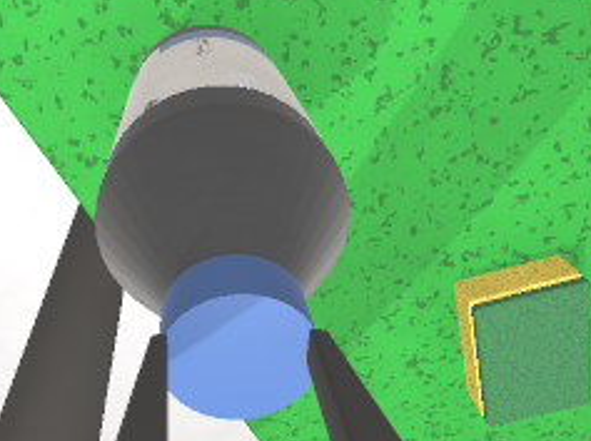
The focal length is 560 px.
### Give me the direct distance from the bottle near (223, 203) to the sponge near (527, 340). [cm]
24.2

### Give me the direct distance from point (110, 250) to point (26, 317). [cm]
126.3

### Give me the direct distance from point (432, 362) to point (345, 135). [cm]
15.5

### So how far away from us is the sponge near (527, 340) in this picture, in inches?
12.3

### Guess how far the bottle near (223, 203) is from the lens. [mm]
118

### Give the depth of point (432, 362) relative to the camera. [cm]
34.7

